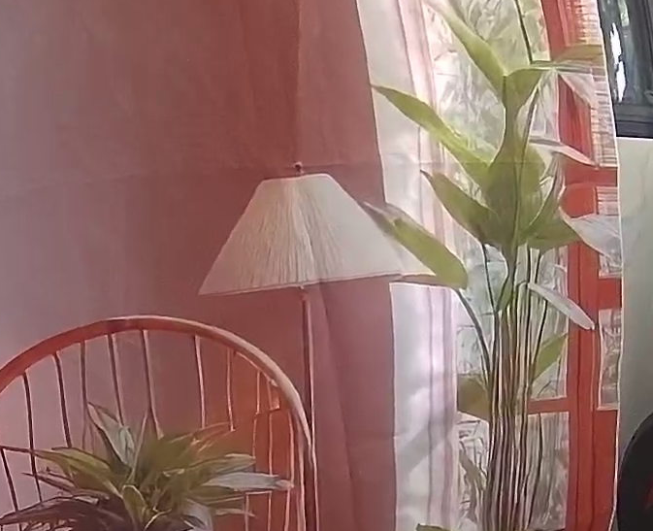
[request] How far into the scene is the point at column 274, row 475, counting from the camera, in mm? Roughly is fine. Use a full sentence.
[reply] The camera is separated from the point at column 274, row 475 by 811 mm.
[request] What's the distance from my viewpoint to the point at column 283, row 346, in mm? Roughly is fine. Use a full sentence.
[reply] From the viewpoint of this photo, the point at column 283, row 346 is 804 mm away.
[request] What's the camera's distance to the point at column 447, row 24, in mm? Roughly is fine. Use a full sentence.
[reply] The depth of the point at column 447, row 24 is 862 mm.
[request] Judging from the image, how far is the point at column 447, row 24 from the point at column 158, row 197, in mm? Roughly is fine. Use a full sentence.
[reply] The Euclidean distance from the point at column 447, row 24 to the point at column 158, row 197 measures 419 mm.
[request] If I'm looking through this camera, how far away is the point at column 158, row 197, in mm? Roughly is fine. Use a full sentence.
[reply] The distance between the camera and the point at column 158, row 197 comes out to 737 mm.
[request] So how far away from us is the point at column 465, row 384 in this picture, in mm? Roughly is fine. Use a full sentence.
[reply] In this image, the depth of the point at column 465, row 384 is roughly 911 mm.
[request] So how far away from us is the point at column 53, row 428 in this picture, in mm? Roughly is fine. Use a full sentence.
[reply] The point at column 53, row 428 lies at roughly 707 mm from the camera.
